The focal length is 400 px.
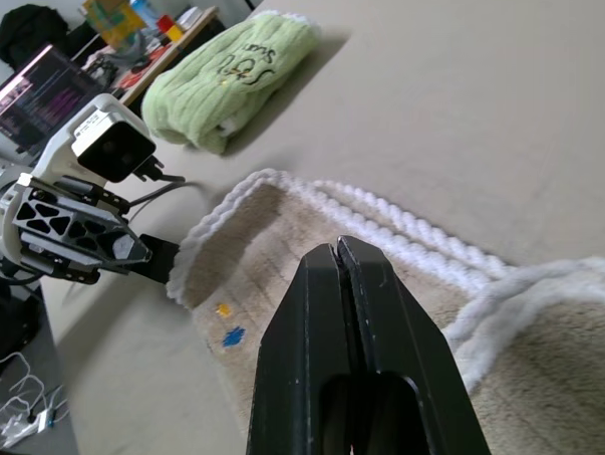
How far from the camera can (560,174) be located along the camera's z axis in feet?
0.515

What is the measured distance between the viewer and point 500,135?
0.186 m

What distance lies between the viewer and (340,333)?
0.207ft

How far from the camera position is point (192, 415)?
0.196m

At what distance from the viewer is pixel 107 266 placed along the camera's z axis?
0.231m

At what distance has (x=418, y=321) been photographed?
6.7 centimetres

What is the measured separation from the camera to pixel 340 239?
0.091 metres

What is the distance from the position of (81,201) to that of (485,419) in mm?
237

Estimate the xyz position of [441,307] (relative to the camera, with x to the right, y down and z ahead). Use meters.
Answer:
(0.053, 0.031, 0.151)

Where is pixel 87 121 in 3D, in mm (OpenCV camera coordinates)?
(-138, -69, 250)

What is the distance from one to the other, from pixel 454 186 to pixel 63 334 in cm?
32.8

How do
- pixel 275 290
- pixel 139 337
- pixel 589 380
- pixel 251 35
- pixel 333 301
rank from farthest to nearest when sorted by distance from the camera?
1. pixel 251 35
2. pixel 139 337
3. pixel 275 290
4. pixel 589 380
5. pixel 333 301

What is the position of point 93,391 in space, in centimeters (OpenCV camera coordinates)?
(-13.8, 10.9, 25.9)

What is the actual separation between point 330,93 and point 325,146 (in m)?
0.065

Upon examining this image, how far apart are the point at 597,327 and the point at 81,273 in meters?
0.259

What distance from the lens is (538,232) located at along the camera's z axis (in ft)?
0.485

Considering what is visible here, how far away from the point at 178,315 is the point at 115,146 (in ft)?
0.384

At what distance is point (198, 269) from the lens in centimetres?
23.2

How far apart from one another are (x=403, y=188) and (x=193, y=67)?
26.1cm

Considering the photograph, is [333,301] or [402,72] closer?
[333,301]

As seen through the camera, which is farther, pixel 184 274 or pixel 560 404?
pixel 184 274

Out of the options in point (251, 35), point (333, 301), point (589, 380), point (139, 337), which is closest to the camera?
point (333, 301)

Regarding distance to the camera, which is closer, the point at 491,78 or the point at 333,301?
the point at 333,301
